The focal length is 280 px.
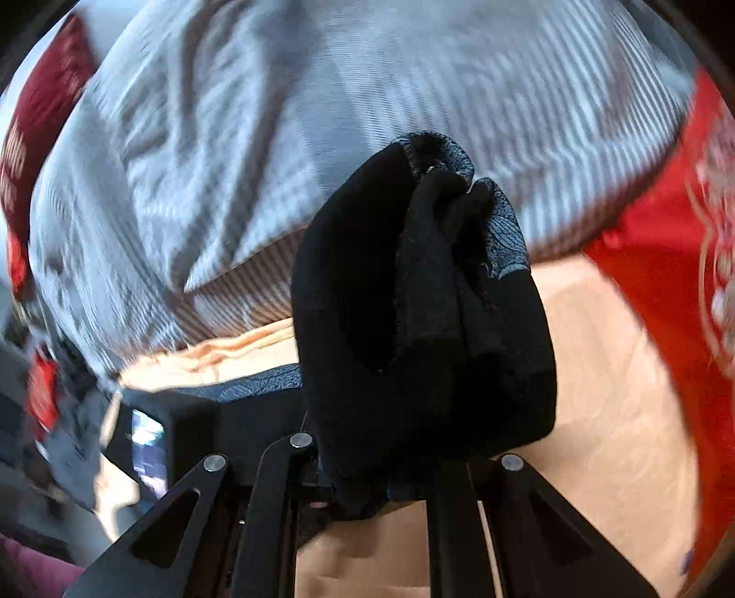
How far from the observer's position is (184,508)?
0.049 m

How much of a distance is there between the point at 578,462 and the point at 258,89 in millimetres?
405

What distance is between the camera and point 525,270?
0.094 metres

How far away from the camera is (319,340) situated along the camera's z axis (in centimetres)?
7.7

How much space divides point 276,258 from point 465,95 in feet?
0.790

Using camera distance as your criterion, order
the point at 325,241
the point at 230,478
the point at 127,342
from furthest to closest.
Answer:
the point at 127,342, the point at 325,241, the point at 230,478

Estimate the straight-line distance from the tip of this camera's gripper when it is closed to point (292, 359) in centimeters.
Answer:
24.0

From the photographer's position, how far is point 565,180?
7.10 inches

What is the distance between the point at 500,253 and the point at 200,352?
1.565 ft

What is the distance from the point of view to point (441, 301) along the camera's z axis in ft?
0.273

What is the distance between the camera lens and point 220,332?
1.350 ft

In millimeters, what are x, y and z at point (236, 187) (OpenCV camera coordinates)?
(-117, -115, 224)

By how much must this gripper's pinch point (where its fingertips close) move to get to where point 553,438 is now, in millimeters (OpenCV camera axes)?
(150, 63, 40)

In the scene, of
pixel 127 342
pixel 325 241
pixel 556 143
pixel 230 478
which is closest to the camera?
pixel 230 478

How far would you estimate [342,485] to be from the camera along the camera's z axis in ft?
0.233

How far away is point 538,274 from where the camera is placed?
24.7cm

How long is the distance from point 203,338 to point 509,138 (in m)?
0.495

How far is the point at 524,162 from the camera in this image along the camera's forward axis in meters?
0.182

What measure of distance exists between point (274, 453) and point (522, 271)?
10.6 centimetres

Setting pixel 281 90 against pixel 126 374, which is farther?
pixel 126 374

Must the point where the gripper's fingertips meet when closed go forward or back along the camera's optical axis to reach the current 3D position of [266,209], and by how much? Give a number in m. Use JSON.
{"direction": "forward", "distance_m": 0.106}

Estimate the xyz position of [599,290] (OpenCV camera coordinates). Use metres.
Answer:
(0.239, -0.023, 0.210)

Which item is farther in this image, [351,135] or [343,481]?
[351,135]

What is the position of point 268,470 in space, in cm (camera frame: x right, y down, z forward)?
(-2.5, 4.2, 6.4)

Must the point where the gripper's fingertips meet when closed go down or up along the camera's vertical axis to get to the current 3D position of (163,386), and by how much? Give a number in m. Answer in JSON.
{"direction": "down", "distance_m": 0.109}

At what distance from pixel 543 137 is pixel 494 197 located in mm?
154

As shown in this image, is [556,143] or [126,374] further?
[126,374]
